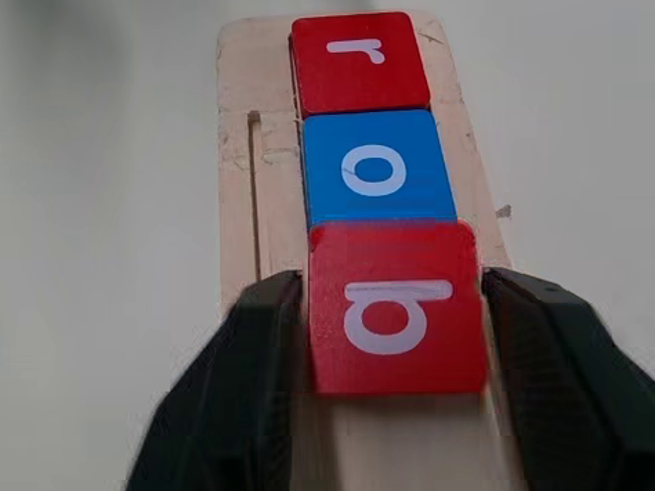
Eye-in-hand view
Q: Estimate the camera's range to point <400, 145>. (in cm)
A: 12.3 centimeters.
Q: Checking: how far is point <14, 68> from point <165, 152>? (in cm)
A: 5.3 centimeters.
Q: Could you tell me how far apart point <400, 145> and point <435, 263> really are? (in cm)
A: 3.3 centimeters.
Q: Work out how far point <435, 263> is from the camera's viewpoint. (in cm)
A: 10.3 centimeters.
Q: Which of these two is further from the camera: point <342, 452>, point <14, 68>?
A: Point <14, 68>.
Q: distance camera point <165, 152>
(in cm)
A: 13.7 centimeters.
Q: What is the distance between the camera and point <126, 188>? (in cm)
A: 13.3 centimeters.
